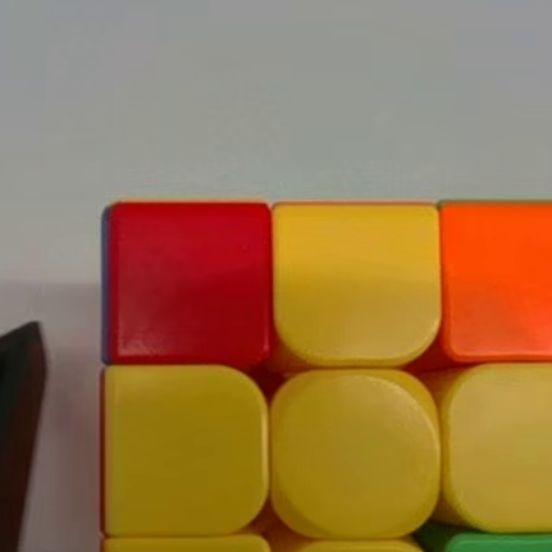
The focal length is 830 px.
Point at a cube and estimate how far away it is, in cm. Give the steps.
Position in the image: (188, 250)
Edges: (104, 285), (270, 285)
Size in the image = 270 − 104 = 166 px
True size ≈ 1.9 cm
Distance from the camera = focal length × true size ÷ size in the image = 830 × 1.9 ÷ 166 = 9.5 cm
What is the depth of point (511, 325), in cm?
9.6
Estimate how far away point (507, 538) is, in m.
0.094
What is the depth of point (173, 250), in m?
0.096
